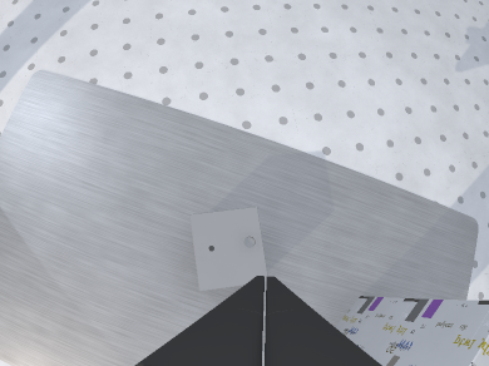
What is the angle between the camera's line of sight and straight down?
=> 16 deg
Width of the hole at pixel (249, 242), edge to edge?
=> 0.9 cm
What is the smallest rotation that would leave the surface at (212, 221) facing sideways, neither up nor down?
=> 90 deg
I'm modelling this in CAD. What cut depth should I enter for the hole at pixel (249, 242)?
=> 0.4 cm
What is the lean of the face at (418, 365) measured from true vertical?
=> 0 deg
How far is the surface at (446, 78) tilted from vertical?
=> 90 deg
